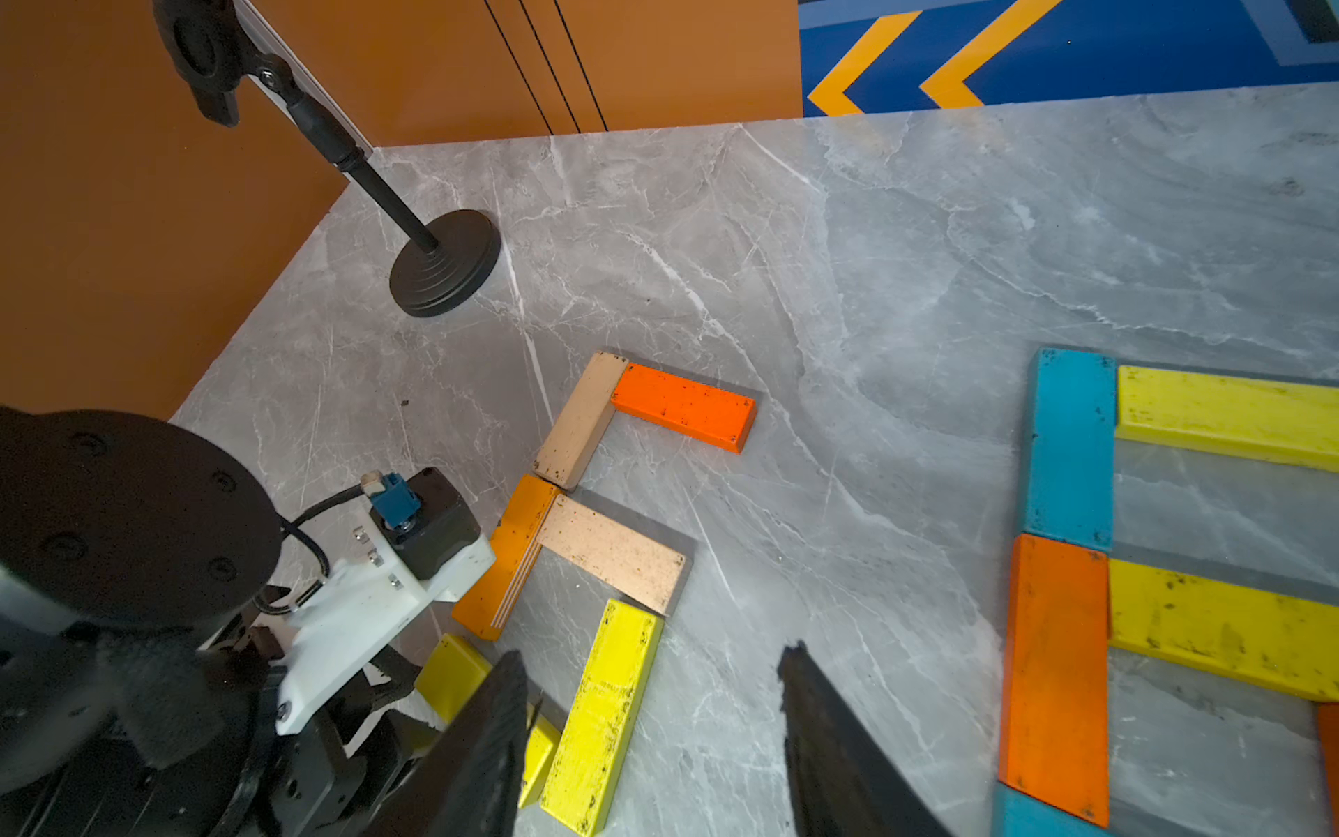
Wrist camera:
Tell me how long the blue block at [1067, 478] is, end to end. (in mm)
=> My estimate is 89 mm.
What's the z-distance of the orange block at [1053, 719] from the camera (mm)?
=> 174 mm from the camera.
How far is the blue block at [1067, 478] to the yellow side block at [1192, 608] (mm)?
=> Approximately 55 mm.
